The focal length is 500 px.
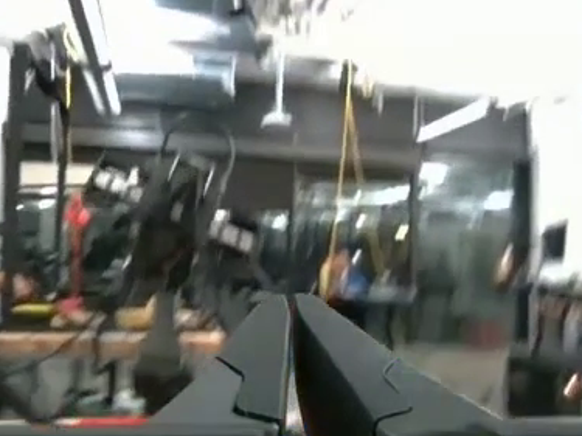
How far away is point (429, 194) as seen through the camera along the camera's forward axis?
4313mm

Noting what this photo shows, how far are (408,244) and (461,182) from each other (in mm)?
736

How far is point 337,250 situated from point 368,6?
1.766 meters

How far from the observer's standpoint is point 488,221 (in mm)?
4405

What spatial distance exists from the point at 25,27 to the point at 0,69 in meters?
0.373

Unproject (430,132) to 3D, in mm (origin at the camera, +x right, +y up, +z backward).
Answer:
(1166, 717, -4401)

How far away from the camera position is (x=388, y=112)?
4.326m

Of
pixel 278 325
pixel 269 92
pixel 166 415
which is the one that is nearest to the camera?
pixel 166 415

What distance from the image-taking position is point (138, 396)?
0.700 meters

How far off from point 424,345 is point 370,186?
1.338 metres

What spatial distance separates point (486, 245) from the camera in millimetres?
4367

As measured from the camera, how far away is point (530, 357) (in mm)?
3245

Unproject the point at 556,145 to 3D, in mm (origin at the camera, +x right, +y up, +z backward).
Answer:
(2192, 602, -4392)

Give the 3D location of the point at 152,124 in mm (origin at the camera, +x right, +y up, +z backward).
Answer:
(-1044, 700, -3766)

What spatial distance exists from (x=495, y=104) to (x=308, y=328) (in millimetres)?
4877

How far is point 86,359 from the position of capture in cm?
142.9

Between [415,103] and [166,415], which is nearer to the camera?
[166,415]

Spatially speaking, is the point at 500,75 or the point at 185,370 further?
the point at 500,75

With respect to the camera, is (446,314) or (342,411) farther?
(446,314)

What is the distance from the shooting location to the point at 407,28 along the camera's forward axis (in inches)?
148.07

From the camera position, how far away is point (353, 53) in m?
3.987

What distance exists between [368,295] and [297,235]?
2.433ft

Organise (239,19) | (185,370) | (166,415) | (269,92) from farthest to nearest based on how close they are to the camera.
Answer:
(269,92)
(239,19)
(185,370)
(166,415)
